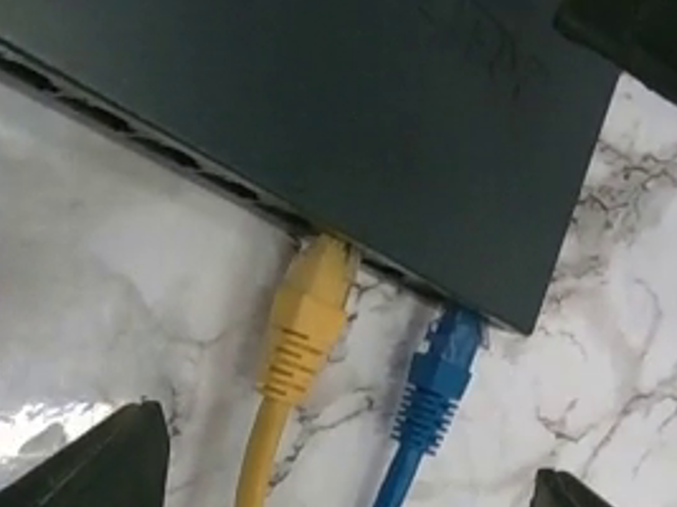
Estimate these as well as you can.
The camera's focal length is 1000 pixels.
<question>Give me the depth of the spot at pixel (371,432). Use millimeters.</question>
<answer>237 millimeters.</answer>
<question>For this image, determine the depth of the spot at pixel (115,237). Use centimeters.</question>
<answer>18.4 centimeters.</answer>
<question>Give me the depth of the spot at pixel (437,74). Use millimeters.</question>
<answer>200 millimeters.</answer>
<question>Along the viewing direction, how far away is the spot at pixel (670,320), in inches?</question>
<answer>13.0 inches.</answer>
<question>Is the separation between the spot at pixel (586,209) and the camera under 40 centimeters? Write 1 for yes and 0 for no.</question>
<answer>1</answer>
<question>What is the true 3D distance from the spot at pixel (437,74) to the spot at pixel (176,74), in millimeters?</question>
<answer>61 millimeters.</answer>
